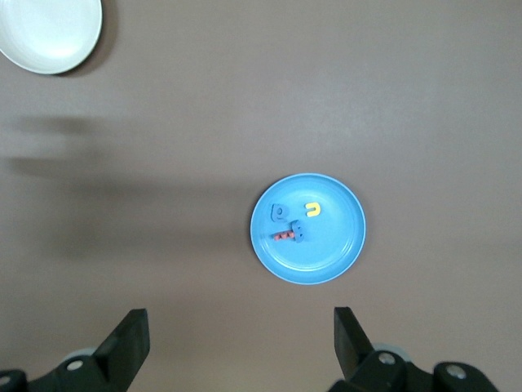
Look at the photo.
- Compute the depth of the sky blue plate at (329, 248) in camera coordinates.
- 56.6cm
- how much do we shift the wrist sideways to center the fingers on the sky blue plate at (329, 248)
- right: 13.3cm
